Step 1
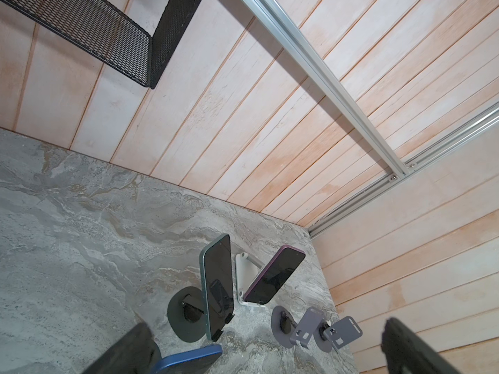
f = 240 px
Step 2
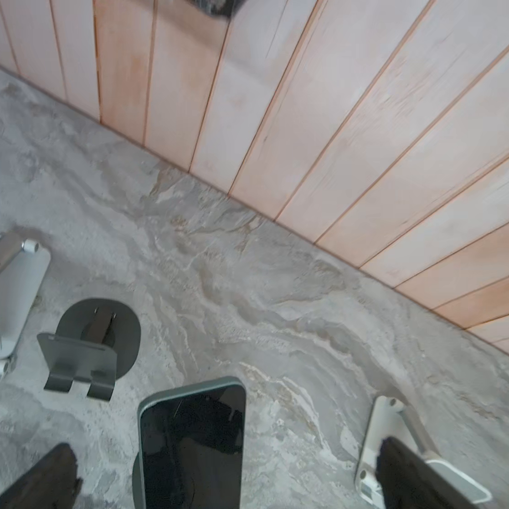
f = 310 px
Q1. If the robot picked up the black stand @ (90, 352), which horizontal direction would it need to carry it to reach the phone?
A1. right

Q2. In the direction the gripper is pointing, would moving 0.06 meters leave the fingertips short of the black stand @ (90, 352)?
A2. Yep.

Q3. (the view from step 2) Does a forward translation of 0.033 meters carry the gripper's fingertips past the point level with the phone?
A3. Nope.

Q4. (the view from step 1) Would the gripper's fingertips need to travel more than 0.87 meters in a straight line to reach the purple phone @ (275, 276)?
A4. Nope.

